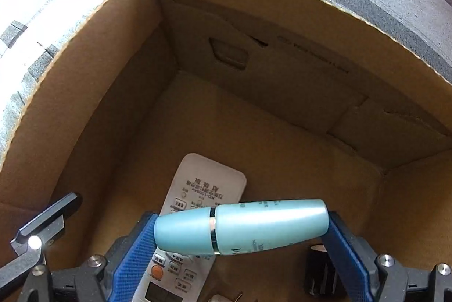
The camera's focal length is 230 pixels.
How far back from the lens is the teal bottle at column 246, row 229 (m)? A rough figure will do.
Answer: 0.10 metres
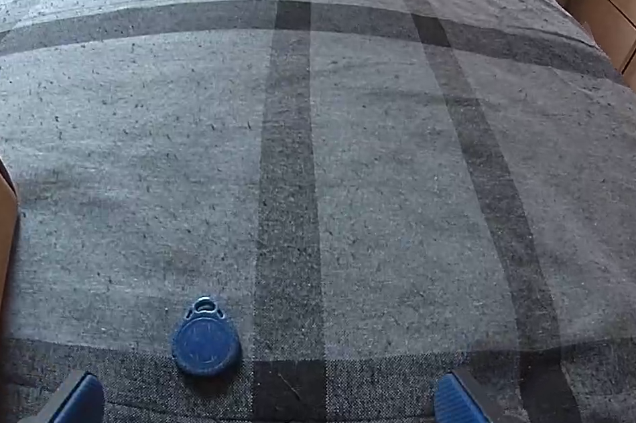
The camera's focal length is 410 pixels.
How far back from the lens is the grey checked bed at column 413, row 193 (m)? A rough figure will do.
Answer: 0.20 metres
